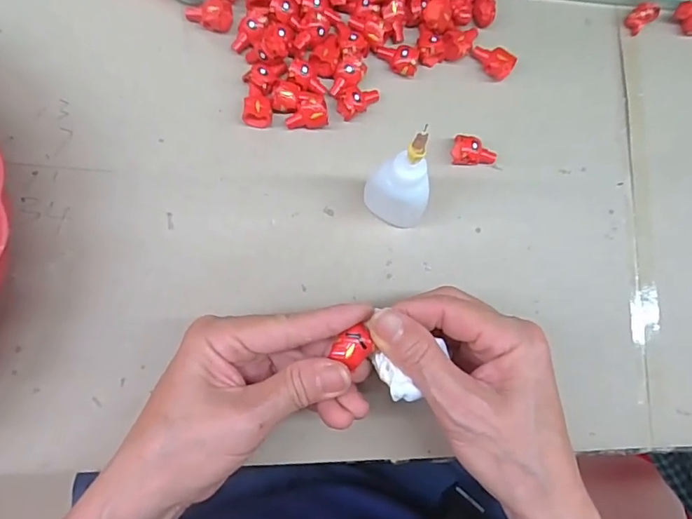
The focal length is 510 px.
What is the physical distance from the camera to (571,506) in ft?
0.714

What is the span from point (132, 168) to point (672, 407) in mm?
351

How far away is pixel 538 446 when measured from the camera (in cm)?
21.4

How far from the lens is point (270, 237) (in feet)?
0.963

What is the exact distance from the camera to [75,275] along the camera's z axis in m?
0.281

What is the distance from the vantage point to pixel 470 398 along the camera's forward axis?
0.219 metres

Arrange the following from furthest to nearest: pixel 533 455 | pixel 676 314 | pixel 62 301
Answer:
pixel 676 314 → pixel 62 301 → pixel 533 455

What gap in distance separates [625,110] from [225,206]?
0.261 m

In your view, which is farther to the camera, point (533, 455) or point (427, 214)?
point (427, 214)

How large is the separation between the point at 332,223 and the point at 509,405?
0.141 m

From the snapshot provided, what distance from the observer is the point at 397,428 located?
11.37 inches

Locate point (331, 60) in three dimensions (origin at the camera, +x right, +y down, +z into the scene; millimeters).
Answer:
(-9, -118, 301)

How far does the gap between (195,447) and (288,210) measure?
0.461 ft

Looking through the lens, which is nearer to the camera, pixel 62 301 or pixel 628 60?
pixel 62 301

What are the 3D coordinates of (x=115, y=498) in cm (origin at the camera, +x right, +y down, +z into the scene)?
(-9.8, 10.1, 21.5)

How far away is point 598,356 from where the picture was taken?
304 millimetres

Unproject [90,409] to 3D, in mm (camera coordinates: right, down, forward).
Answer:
(-137, 80, 272)

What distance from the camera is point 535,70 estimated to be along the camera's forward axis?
0.325 meters

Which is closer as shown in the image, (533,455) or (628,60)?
(533,455)

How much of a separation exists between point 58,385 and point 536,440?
24.3cm

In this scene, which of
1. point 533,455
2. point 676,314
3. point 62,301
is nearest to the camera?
point 533,455

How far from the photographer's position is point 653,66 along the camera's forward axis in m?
0.332

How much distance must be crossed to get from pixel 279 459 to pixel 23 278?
173mm
